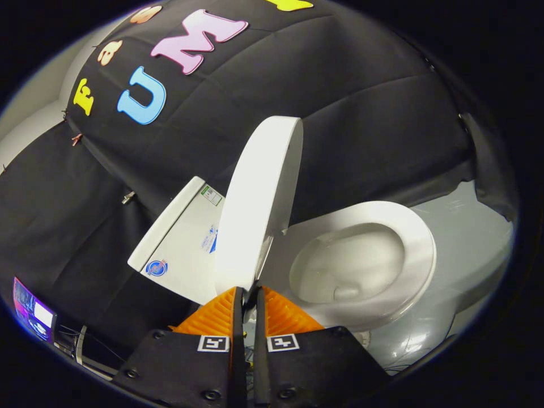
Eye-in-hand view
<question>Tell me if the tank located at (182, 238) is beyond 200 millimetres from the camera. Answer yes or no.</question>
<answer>Yes.</answer>
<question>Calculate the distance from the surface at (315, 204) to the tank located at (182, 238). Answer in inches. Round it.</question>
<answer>Around 24 inches.</answer>
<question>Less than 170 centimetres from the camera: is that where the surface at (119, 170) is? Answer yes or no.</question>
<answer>Yes.</answer>
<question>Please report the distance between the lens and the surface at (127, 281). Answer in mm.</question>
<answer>Around 739 millimetres.</answer>
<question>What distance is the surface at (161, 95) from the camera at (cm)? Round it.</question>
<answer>Around 56 centimetres.</answer>
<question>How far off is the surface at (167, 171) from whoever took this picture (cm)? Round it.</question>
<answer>Around 90 centimetres.</answer>
